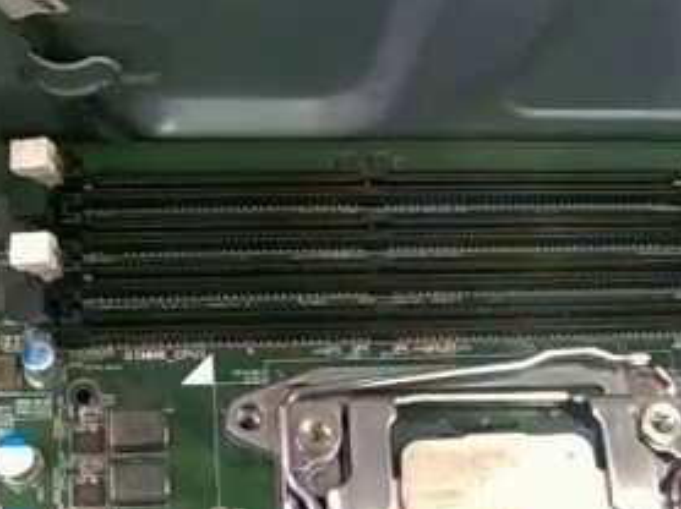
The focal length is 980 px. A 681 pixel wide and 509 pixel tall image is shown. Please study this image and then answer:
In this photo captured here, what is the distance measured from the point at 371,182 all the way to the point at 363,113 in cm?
1.6

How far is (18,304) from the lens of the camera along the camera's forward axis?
0.172 metres

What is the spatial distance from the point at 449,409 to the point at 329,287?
3.5 cm

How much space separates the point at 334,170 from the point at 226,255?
1.20 inches

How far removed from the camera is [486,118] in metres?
0.219

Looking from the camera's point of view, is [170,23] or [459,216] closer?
[170,23]

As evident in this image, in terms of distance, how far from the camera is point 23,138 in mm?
206

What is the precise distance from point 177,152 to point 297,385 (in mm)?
58

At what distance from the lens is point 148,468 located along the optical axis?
0.574 feet

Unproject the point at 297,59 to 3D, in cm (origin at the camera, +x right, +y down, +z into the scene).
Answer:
(-0.9, -3.9, 19.9)

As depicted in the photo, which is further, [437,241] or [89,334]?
[437,241]

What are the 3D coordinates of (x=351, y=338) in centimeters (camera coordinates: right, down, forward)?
(0.2, 1.7, 19.9)

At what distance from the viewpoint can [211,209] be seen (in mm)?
205

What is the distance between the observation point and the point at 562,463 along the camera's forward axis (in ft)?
0.614

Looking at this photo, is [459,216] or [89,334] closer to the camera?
[89,334]

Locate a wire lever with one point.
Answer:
(456, 375)

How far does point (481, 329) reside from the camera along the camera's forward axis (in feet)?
0.667

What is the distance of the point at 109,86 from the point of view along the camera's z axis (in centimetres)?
19.7
